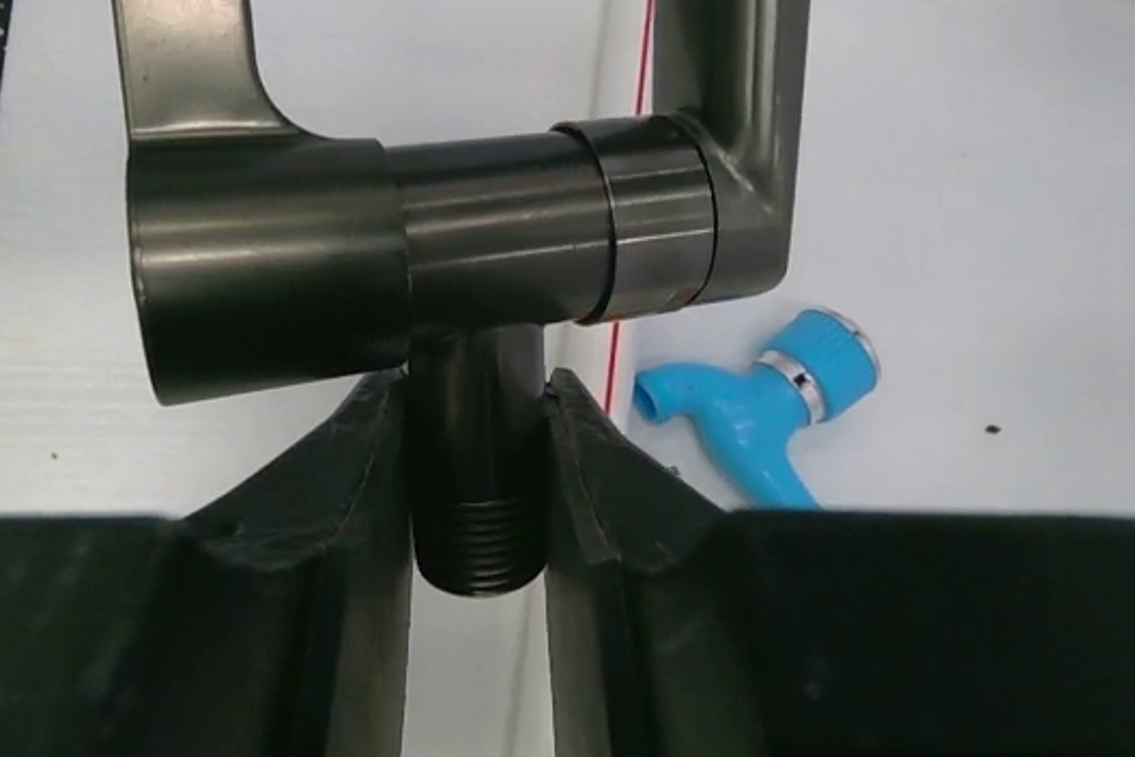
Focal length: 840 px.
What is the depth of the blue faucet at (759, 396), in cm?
31.0
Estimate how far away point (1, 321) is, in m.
0.26
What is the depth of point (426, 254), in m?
0.10
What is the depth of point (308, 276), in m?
0.10
